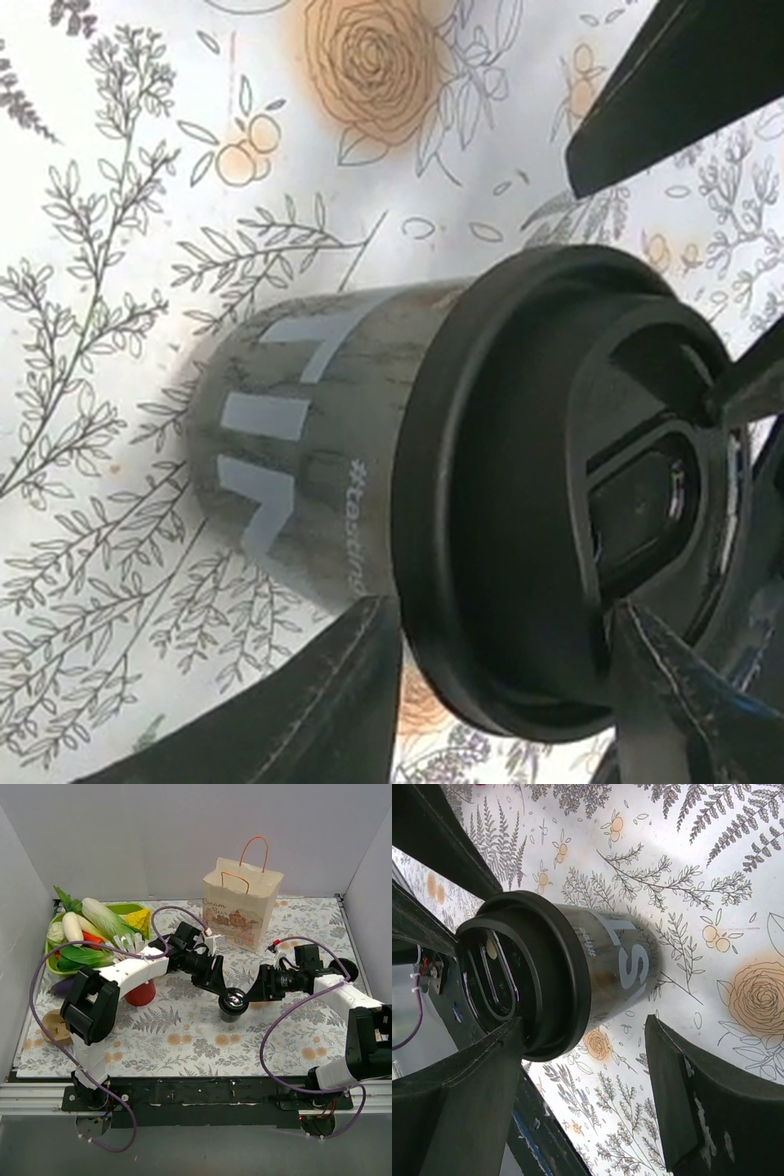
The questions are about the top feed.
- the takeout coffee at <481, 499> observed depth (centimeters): 15
